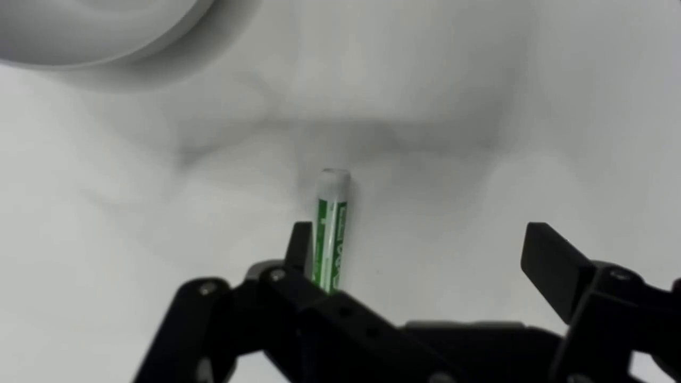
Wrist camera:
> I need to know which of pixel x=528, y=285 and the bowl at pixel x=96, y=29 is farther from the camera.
Pixel x=528, y=285
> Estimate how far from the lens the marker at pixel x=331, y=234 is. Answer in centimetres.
About 25.3 centimetres
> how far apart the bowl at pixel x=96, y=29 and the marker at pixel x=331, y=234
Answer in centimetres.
About 18.4 centimetres
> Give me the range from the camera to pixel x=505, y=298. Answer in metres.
About 0.275 metres
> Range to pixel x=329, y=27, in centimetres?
About 24.1 centimetres
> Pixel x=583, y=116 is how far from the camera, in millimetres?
About 254 millimetres
